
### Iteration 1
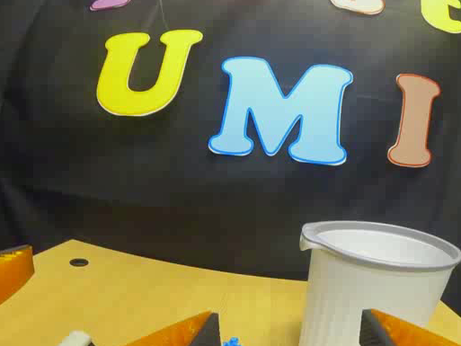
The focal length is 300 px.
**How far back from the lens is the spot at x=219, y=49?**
751 mm


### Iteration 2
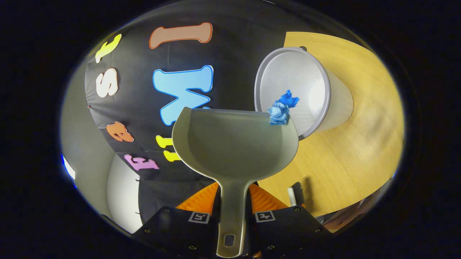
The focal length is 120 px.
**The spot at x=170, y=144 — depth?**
671 mm

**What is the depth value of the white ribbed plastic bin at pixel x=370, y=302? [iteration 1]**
256 mm

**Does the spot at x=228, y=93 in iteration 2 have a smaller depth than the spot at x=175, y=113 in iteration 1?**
yes

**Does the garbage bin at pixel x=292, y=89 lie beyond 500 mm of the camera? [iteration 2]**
no

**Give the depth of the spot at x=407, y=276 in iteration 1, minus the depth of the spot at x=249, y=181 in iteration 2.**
113 mm

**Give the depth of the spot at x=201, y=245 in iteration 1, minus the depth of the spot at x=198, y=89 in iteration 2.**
255 mm

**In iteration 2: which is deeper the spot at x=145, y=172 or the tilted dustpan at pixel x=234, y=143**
the spot at x=145, y=172

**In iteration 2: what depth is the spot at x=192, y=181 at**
1000 mm

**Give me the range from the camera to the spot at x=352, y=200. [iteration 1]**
692 mm

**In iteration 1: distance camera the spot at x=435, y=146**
644 mm

